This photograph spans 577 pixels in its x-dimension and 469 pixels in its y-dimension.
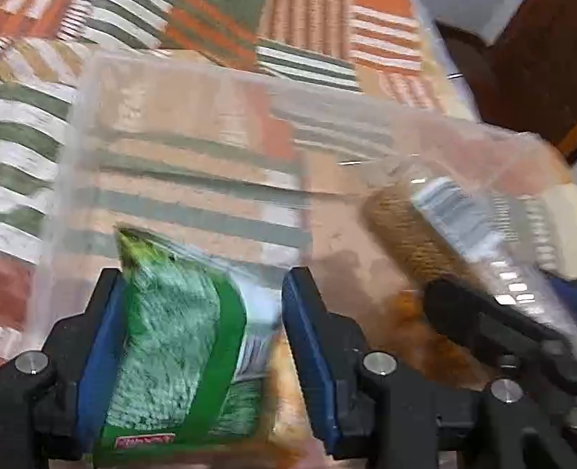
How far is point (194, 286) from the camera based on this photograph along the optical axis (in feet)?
0.340

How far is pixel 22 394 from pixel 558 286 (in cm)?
16.4

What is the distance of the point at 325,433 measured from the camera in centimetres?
7.5

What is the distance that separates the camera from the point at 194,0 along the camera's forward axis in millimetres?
401

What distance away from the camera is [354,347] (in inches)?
3.56

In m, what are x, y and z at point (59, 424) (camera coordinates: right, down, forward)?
(-0.037, 0.034, 0.063)

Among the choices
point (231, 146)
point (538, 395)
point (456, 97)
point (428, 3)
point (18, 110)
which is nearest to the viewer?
point (538, 395)

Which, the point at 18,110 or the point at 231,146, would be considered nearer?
the point at 18,110

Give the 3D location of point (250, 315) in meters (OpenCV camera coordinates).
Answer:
(-0.009, 0.020, 0.107)

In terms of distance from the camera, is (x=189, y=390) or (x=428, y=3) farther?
(x=428, y=3)

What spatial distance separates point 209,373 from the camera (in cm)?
10.2

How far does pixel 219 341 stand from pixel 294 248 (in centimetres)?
12.3

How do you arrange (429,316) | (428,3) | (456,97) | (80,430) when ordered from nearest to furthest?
(80,430) → (429,316) → (456,97) → (428,3)

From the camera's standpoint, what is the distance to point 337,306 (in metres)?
0.213

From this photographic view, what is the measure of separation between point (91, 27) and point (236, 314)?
331 millimetres

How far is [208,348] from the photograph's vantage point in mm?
103

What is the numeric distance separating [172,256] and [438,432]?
0.244 feet

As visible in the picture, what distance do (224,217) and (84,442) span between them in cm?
15.8

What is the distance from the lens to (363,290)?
0.224m

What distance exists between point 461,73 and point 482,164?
1878 millimetres

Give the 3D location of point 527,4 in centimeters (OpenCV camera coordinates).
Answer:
(127.5, -107.2, 175.9)

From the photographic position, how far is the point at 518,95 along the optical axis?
1.924 m

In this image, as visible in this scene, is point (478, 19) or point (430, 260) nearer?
point (430, 260)
